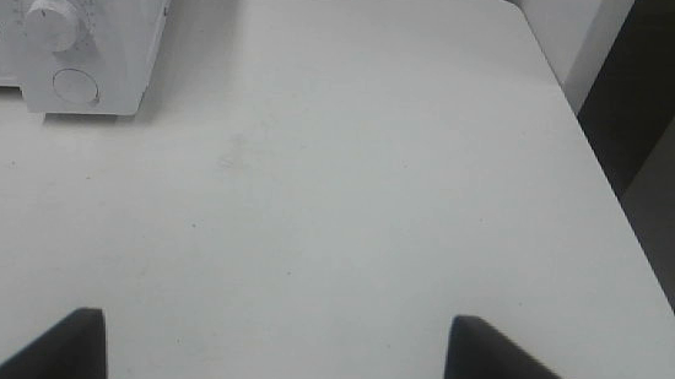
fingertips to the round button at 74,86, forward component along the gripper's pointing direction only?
To be level with the round button at 74,86, the gripper must still advance 40.6 cm.

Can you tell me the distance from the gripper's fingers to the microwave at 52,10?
Distance from the claw tips to the microwave at 52,10 is estimated at 39.5 cm.

